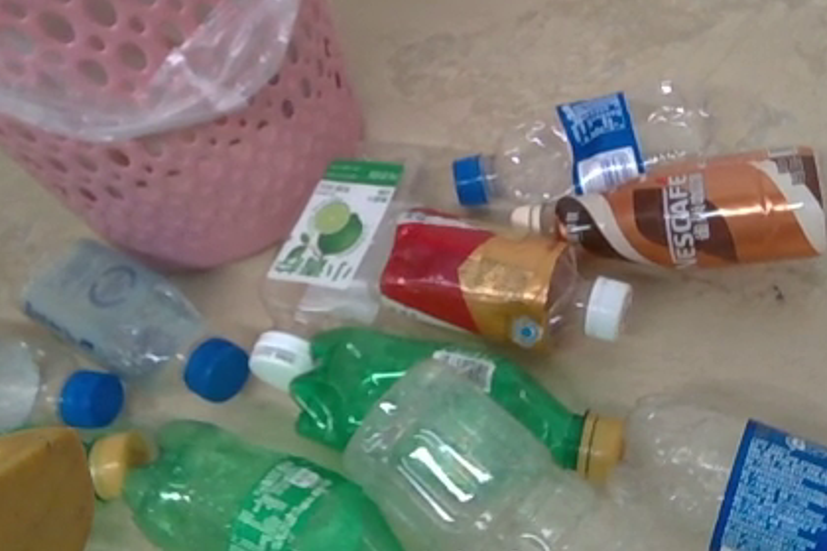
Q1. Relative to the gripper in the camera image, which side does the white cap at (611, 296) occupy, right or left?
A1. Right

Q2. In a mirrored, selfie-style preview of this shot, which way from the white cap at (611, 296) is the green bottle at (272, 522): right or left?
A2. Right

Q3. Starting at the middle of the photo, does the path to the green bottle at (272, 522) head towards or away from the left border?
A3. Towards

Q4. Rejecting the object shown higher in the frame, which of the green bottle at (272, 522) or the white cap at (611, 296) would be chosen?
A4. The green bottle

